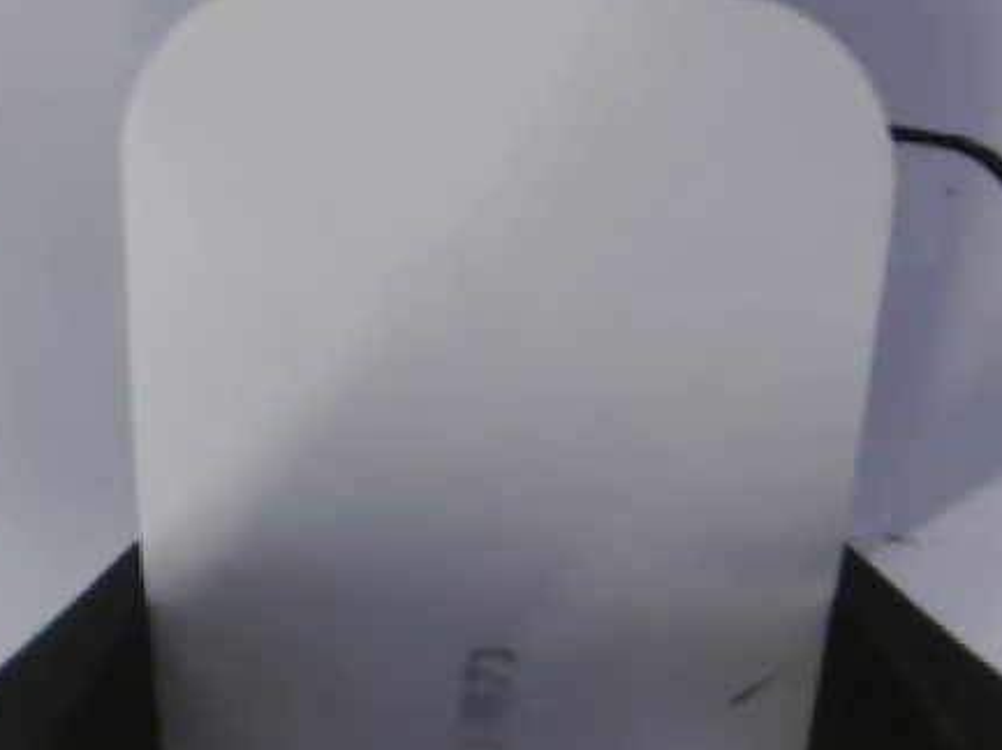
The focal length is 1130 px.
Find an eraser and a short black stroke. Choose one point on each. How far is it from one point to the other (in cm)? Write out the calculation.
Eraser: pixel (498, 427), depth ≈ 9.5 cm
Short black stroke: pixel (963, 146), depth ≈ 11.6 cm
Gap in the image plane ≈ 5.5 cm
Depth gap = 11.6 − 9.5 = 2.1 cm
Distance = √(gap in the image plane² + depth gap²) = √(5.5² + 2.1²) = 5.9 cm
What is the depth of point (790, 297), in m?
0.09
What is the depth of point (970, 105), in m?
0.11
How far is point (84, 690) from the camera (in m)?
0.09
